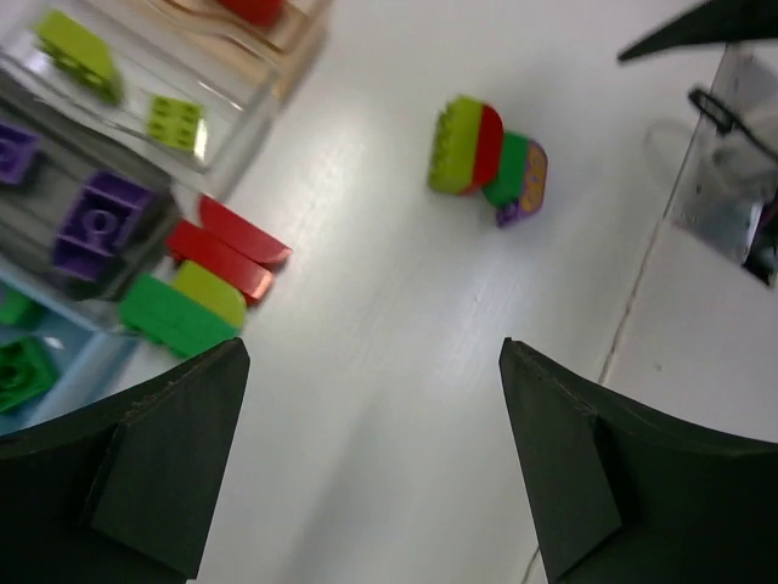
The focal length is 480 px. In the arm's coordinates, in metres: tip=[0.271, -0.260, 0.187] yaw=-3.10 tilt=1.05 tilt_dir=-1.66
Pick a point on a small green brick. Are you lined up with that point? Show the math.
Small green brick: pixel (174, 118)
Spot straight below the gripper: (321, 362)
Offset right in the image ≈ -0.098 m
Offset up in the image ≈ 0.149 m
Image right, in the arm's axes = (cos(yaw), sin(yaw)) = (cos(-3.10), sin(-3.10)) = (-0.999, -0.042)
Image up, in the arm's axes = (-sin(yaw), cos(yaw)) = (0.042, -0.999)
Move = offset right × image right + offset up × image up = -0.098 × (-0.999, -0.042) + 0.149 × (0.042, -0.999) = (0.104, -0.145) m
Goal = tip + move = (0.271, -0.260) + (0.104, -0.145) = (0.375, -0.405) m
Length of the move = √(0.104² + (-0.145)²) = 0.178 m
Lined up (within 0.02 m)? 0.178 ≥ 0.02, so no
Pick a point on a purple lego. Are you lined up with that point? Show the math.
Purple lego: pixel (20, 145)
Spot straight below the gripper: (321, 362)
Offset right in the image ≈ -0.179 m
Offset up in the image ≈ 0.124 m
Image right, in the arm's axes = (cos(yaw), sin(yaw)) = (cos(-3.10), sin(-3.10)) = (-0.999, -0.042)
Image up, in the arm's axes = (-sin(yaw), cos(yaw)) = (0.042, -0.999)
Move = offset right × image right + offset up × image up = -0.179 × (-0.999, -0.042) + 0.124 × (0.042, -0.999) = (0.184, -0.116) m
Goal = tip + move = (0.271, -0.260) + (0.184, -0.116) = (0.455, -0.376) m
Length of the move = √(0.184² + (-0.116)²) = 0.218 m
Lined up (within 0.02 m)? 0.218 ≥ 0.02, so no
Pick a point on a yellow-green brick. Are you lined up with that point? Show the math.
Yellow-green brick: pixel (74, 48)
Spot straight below the gripper: (321, 362)
Offset right in the image ≈ -0.152 m
Offset up in the image ≈ 0.179 m
Image right, in the arm's axes = (cos(yaw), sin(yaw)) = (cos(-3.10), sin(-3.10)) = (-0.999, -0.042)
Image up, in the arm's axes = (-sin(yaw), cos(yaw)) = (0.042, -0.999)
Move = offset right × image right + offset up × image up = -0.152 × (-0.999, -0.042) + 0.179 × (0.042, -0.999) = (0.159, -0.172) m
Goal = tip + move = (0.271, -0.260) + (0.159, -0.172) = (0.430, -0.432) m
Length of the move = √(0.159² + (-0.172)²) = 0.234 m
Lined up (within 0.02 m)? 0.234 ≥ 0.02, so no
